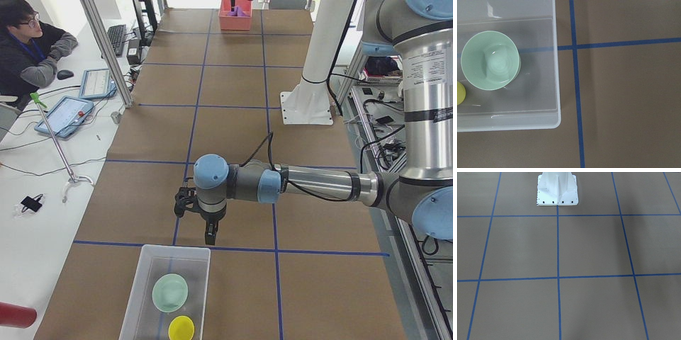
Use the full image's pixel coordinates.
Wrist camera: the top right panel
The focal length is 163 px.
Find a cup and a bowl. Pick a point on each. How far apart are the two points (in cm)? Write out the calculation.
Cup: pixel (460, 93), depth ≈ 35.3 cm
Bowl: pixel (490, 60), depth ≈ 37.7 cm
Offset in the image plane ≈ 9.3 cm
Depth offset = 37.7 - 35.3 = 2.4 cm
Total distance = √(offset in the image plane² + depth offset²) = √(9.3² + 2.4²) = 9.6 cm
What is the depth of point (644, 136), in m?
0.362
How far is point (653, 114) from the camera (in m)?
0.363
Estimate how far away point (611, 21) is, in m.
0.371
